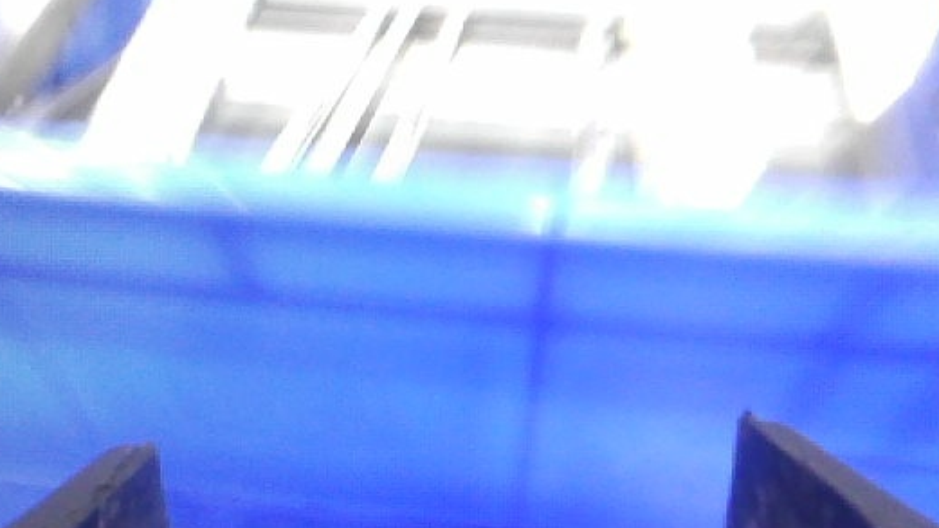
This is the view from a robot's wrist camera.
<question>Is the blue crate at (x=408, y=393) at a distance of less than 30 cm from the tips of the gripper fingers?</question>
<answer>Yes</answer>
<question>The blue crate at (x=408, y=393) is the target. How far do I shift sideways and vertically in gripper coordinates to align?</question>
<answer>Left: 1.0 cm / down: 5.8 cm</answer>
